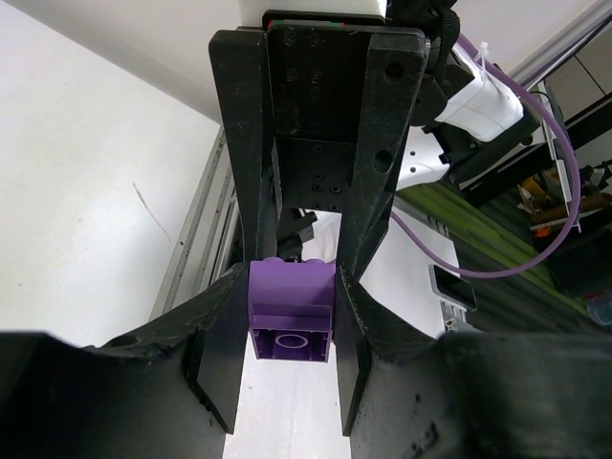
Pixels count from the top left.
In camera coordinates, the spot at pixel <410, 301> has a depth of 30.0 inches.
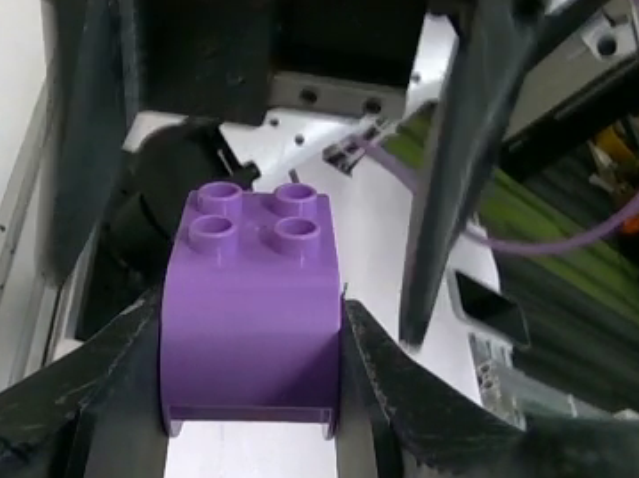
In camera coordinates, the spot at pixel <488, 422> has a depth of 3.3 inches.
